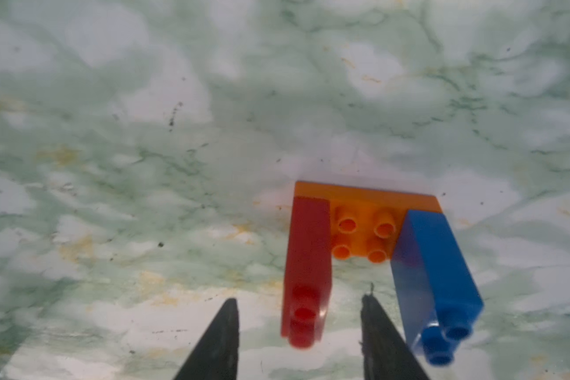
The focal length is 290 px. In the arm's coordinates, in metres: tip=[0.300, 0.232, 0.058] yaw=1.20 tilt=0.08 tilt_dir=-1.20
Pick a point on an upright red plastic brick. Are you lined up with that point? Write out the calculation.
Upright red plastic brick: at (306, 255)
Spot straight below the gripper: (307, 315)
Offset right in the picture ≈ -0.001 m
Offset up in the picture ≈ 0.010 m
Picture right, in the arm's axes = (cos(yaw), sin(yaw)) = (cos(1.20), sin(1.20)) = (0.362, 0.932)
Picture up, in the arm's axes = (-sin(yaw), cos(yaw)) = (-0.932, 0.362)
Move = offset right * picture right + offset up * picture up = -0.001 * (0.362, 0.932) + 0.010 * (-0.932, 0.362) = (-0.010, 0.003) m
Goal = tip + move = (0.300, 0.232) + (-0.010, 0.003) = (0.290, 0.235) m
Distance to move = sqrt((-0.010)^2 + 0.003^2) = 0.010 m
Lined up (within 0.02 m)? 0.010 < 0.02, so yes
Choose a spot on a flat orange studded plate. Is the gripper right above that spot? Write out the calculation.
Flat orange studded plate: at (363, 196)
Spot straight below the gripper: (307, 315)
Offset right in the picture ≈ 0.023 m
Offset up in the picture ≈ 0.013 m
Picture right, in the arm's axes = (cos(yaw), sin(yaw)) = (cos(1.20), sin(1.20)) = (0.362, 0.932)
Picture up, in the arm's axes = (-sin(yaw), cos(yaw)) = (-0.932, 0.362)
Move = offset right * picture right + offset up * picture up = 0.023 * (0.362, 0.932) + 0.013 * (-0.932, 0.362) = (-0.004, 0.026) m
Goal = tip + move = (0.300, 0.232) + (-0.004, 0.026) = (0.296, 0.258) m
Distance to move = sqrt((-0.004)^2 + 0.026^2) = 0.026 m
Lined up (within 0.02 m)? 0.026 >= 0.02, so no
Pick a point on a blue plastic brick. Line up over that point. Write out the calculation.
Blue plastic brick: at (434, 268)
Spot straight below the gripper: (307, 315)
Offset right in the picture ≈ 0.042 m
Offset up in the picture ≈ 0.009 m
Picture right, in the arm's axes = (cos(yaw), sin(yaw)) = (cos(1.20), sin(1.20)) = (0.362, 0.932)
Picture up, in the arm's axes = (-sin(yaw), cos(yaw)) = (-0.932, 0.362)
Move = offset right * picture right + offset up * picture up = 0.042 * (0.362, 0.932) + 0.009 * (-0.932, 0.362) = (0.007, 0.042) m
Goal = tip + move = (0.300, 0.232) + (0.007, 0.042) = (0.307, 0.274) m
Distance to move = sqrt(0.007^2 + 0.042^2) = 0.043 m
Lined up already (within 0.02 m)? 0.043 >= 0.02, so no
